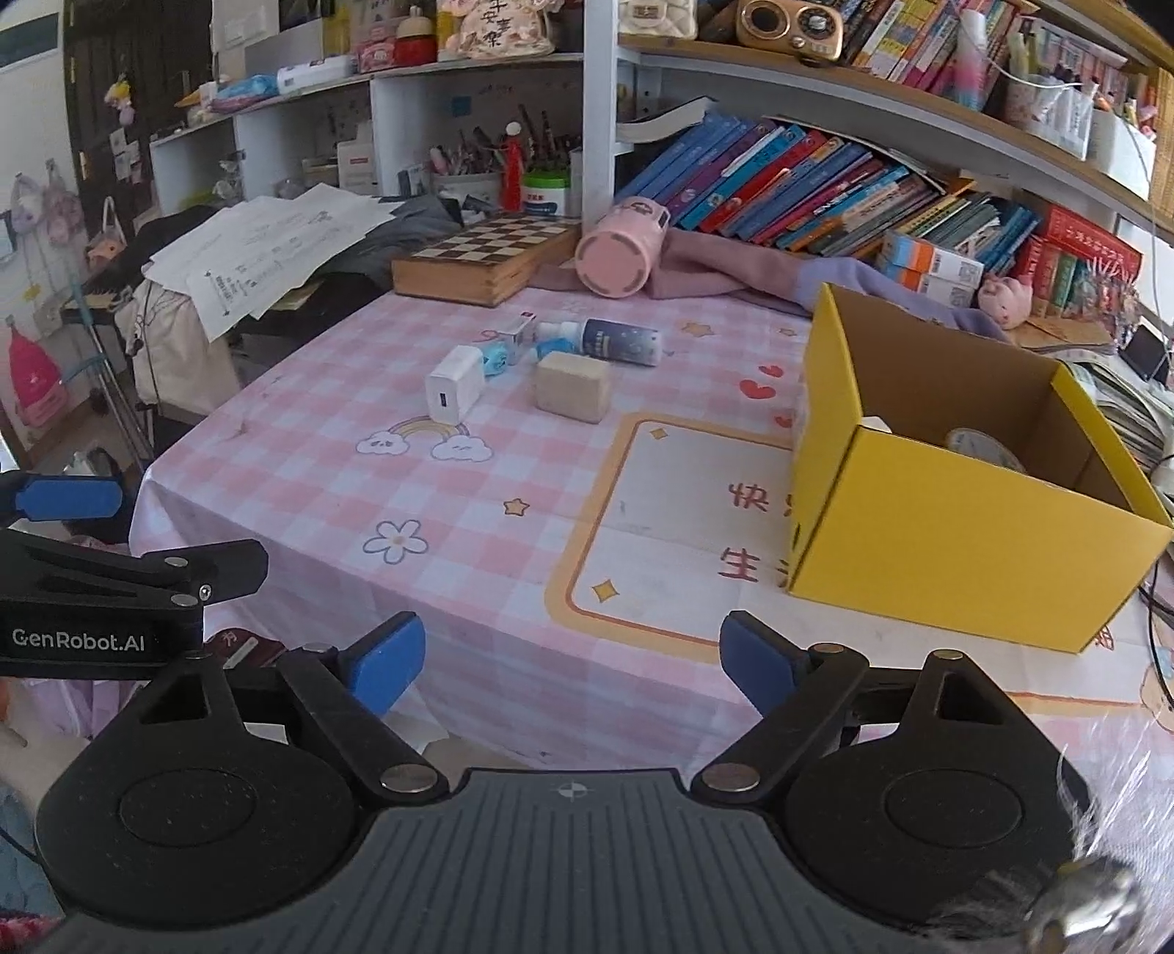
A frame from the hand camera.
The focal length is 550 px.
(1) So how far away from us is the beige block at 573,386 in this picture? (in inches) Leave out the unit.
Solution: 16.1
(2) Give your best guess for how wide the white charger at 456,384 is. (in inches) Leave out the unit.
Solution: 2.6
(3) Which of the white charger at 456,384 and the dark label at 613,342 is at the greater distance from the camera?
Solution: dark label
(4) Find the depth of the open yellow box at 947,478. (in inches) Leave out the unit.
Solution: 8.4
